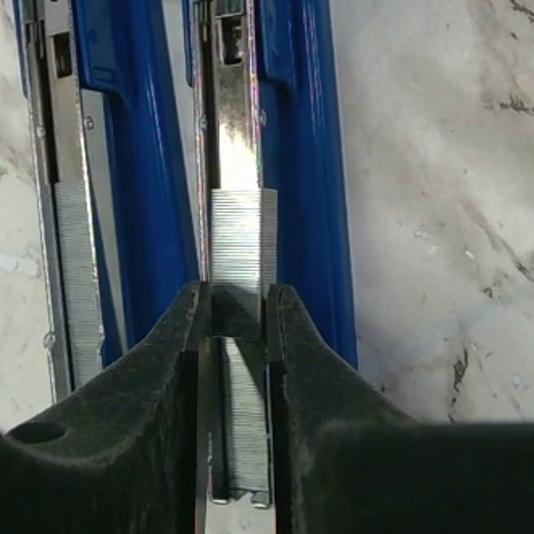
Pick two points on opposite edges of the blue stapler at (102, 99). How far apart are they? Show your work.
Real size: about 3.7 cm
Endpoints: (29, 107), (172, 92)
Size in pixels = sqrt((172 - 29)^2 + (107 - 92)^2) = 144 px
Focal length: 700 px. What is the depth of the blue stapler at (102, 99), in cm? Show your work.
Depth = focal length * real size / size in pixels = 700 * 3.7 / 144 = 18.0 cm
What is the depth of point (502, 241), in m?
0.17
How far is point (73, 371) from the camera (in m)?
0.17
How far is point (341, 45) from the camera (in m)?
0.18
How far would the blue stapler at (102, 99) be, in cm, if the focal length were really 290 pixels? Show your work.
Depth = focal length * real size / size in pixels = 290 * 3.7 / 144 = 7.5 cm
